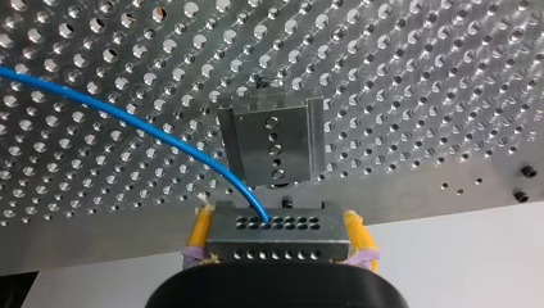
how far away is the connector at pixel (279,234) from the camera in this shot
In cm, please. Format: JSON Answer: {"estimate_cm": 11.3}
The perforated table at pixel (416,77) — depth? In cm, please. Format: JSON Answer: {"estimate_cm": 27.4}
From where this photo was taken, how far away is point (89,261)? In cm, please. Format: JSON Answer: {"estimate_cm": 37.5}
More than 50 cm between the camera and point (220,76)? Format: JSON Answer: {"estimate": false}
